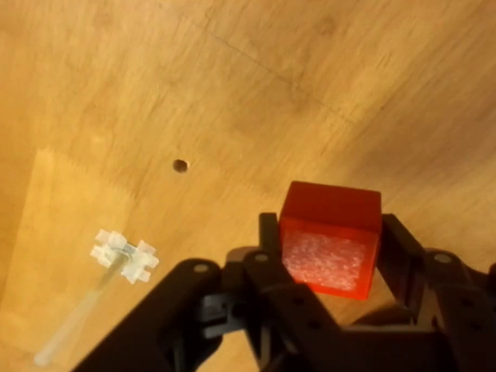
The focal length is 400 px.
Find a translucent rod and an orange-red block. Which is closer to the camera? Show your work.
Translucent rod: pixel (73, 321), depth ≈ 23.8 cm
Orange-red block: pixel (330, 221), depth ≈ 14.4 cm
Depths: 14.4 < 23.8
Closer: orange-red block
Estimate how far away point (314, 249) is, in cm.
15.0
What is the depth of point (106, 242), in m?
0.29
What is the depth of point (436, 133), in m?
0.20
